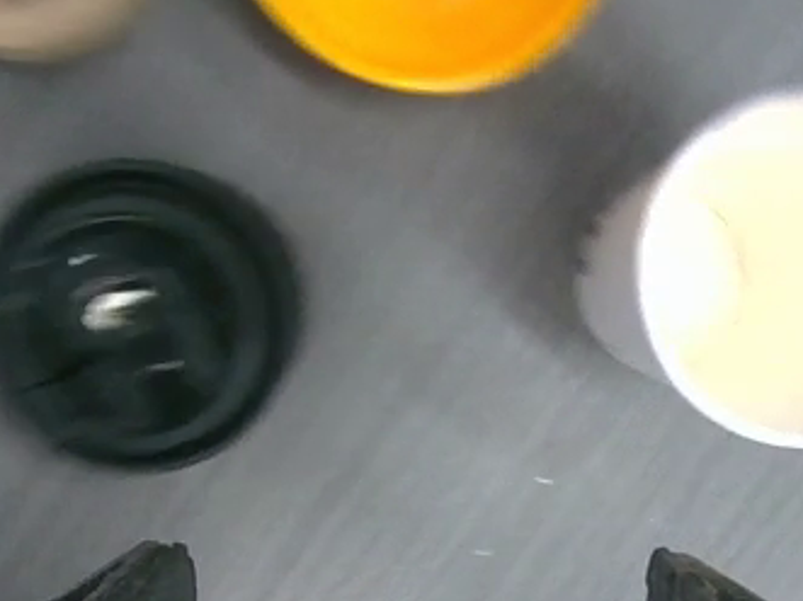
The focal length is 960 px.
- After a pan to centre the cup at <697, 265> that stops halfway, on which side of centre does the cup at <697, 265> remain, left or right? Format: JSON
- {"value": "right"}
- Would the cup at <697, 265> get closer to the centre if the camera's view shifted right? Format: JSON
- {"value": "yes"}
